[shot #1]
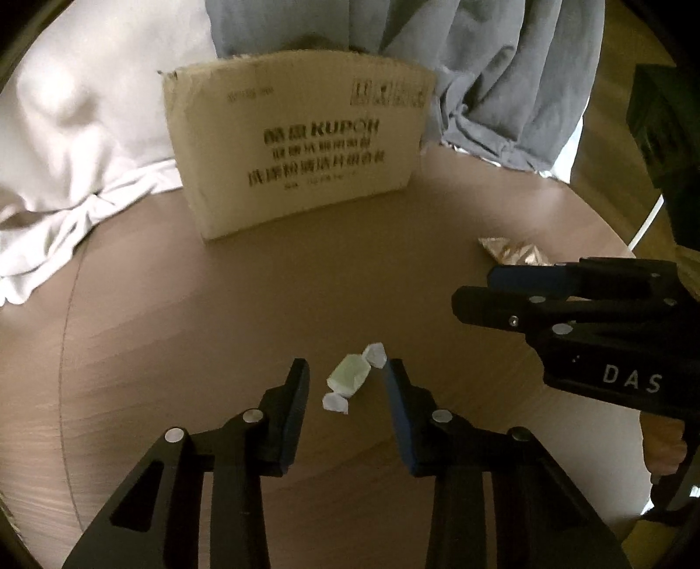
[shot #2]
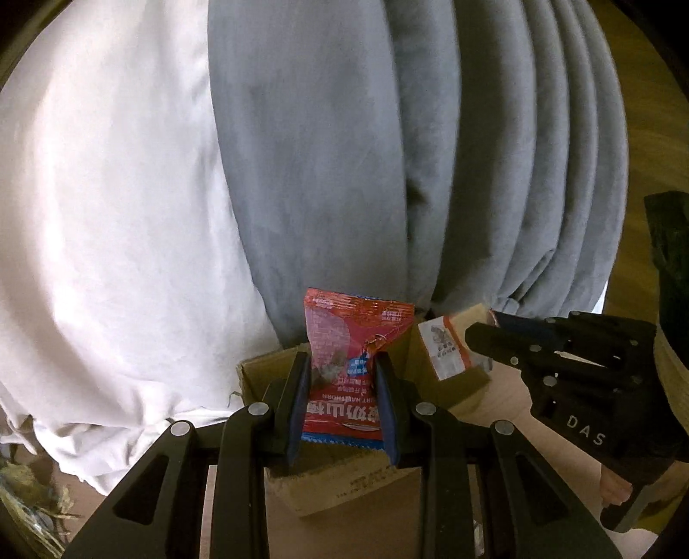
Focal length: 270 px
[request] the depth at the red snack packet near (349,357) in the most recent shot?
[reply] 110 mm, roughly.
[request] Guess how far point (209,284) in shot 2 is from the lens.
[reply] That's 201 mm.
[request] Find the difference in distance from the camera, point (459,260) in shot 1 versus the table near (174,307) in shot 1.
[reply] Point (459,260) in shot 1 is 56 mm farther back.
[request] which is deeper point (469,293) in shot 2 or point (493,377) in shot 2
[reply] Point (493,377) in shot 2, I'd say.
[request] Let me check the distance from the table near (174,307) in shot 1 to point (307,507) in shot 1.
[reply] About 165 mm.
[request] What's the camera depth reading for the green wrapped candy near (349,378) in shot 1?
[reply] It's roughly 148 mm from the lens.
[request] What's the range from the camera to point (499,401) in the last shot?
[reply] Roughly 357 mm from the viewpoint.
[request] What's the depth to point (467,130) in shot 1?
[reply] It's roughly 402 mm from the lens.
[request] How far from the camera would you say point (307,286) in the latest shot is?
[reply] Its depth is about 286 mm.
